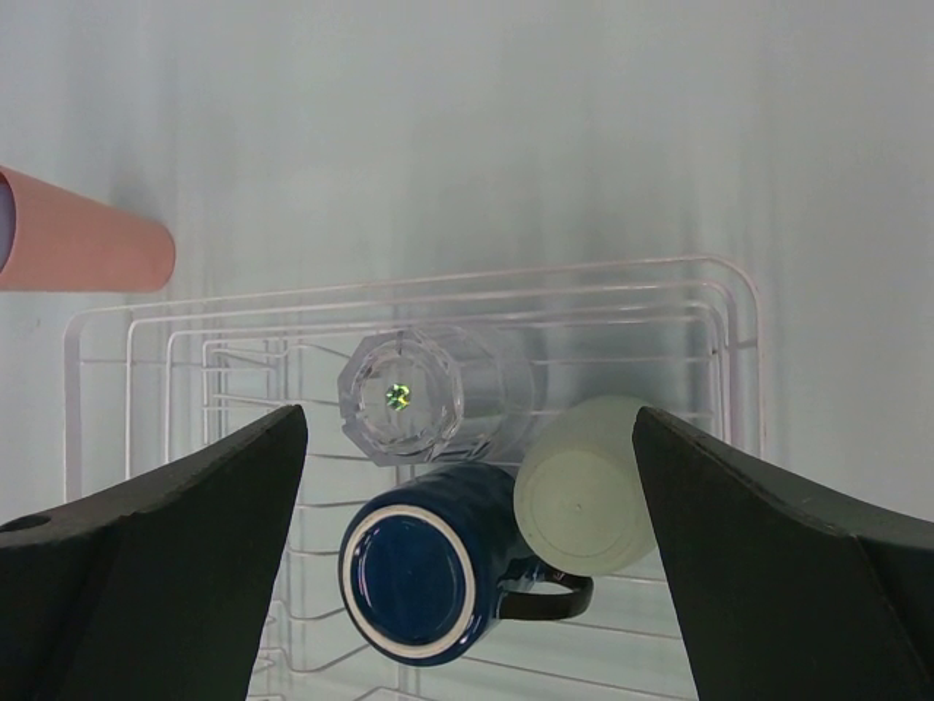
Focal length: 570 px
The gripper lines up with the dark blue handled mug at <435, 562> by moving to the left.
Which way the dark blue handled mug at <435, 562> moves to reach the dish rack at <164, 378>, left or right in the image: left.
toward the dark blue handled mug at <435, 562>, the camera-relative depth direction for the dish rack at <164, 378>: closer
